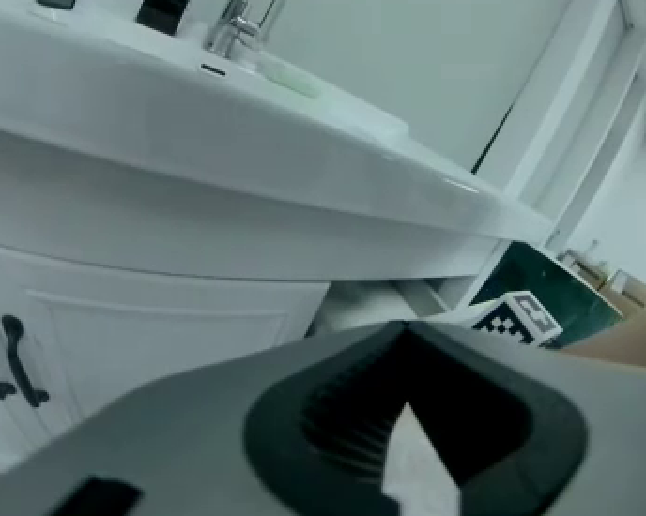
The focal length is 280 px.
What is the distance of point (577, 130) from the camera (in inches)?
53.77

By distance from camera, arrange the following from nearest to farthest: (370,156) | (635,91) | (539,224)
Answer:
(370,156) → (539,224) → (635,91)

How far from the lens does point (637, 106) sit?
4.266ft

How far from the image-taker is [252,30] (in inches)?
14.89

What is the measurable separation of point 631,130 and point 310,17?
122.00 inches

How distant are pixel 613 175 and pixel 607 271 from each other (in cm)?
103.3

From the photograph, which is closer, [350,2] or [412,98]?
[350,2]

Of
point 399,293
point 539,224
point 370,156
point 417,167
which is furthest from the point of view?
point 399,293

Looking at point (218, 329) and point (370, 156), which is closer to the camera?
point (370, 156)

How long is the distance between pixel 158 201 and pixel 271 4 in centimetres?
39.5

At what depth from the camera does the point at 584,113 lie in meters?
1.278

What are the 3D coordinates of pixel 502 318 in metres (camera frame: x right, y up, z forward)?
(0.172, -0.069, 0.249)

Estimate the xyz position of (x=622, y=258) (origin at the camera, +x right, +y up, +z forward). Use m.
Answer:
(3.591, -0.249, 2.303)

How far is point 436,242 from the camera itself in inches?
12.60

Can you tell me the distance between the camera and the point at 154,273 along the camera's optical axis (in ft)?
0.680

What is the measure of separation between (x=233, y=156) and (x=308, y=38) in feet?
2.420

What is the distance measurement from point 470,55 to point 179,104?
3.825 ft

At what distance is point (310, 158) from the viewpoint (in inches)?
5.90

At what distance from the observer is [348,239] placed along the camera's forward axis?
255 millimetres

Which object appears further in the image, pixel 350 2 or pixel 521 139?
pixel 521 139

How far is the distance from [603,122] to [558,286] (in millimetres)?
1672

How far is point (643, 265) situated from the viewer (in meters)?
2.107

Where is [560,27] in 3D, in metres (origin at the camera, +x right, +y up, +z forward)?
(1.131, 1.123, 0.759)
